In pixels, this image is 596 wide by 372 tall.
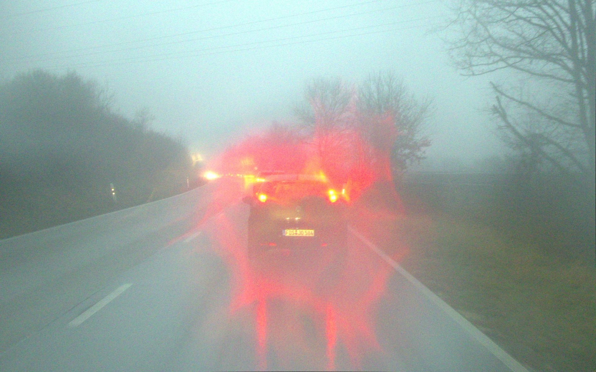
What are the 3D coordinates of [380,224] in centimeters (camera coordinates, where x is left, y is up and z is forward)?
(-131, -65, 1653)

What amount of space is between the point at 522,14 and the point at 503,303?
25.3 meters

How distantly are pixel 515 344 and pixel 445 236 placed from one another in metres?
13.6

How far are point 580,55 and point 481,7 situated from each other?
3749 millimetres

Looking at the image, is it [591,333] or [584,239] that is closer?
[591,333]

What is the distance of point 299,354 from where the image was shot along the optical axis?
54.8 ft

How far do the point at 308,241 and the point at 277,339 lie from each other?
1.58 metres

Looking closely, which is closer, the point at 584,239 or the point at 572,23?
the point at 584,239

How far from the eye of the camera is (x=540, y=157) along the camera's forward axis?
30063 millimetres

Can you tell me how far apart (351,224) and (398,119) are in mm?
50046

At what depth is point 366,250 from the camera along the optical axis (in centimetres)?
1666

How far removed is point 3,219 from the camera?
1246 inches

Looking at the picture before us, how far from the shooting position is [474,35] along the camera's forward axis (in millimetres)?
32881

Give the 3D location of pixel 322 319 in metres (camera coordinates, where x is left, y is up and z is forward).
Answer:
(-0.42, -2.12, 16.61)

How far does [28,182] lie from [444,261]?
26.6 metres

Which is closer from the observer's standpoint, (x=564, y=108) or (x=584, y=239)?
(x=584, y=239)

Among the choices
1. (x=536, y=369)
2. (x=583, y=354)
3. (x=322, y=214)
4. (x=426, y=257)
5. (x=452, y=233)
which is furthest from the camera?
(x=452, y=233)

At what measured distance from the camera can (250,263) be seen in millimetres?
16621

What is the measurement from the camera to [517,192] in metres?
30.3

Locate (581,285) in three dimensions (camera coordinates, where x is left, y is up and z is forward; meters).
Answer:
(-4.35, -1.57, 16.22)

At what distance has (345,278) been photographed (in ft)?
54.9

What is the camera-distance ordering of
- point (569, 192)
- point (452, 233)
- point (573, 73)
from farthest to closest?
point (573, 73)
point (569, 192)
point (452, 233)

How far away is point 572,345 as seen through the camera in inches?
370
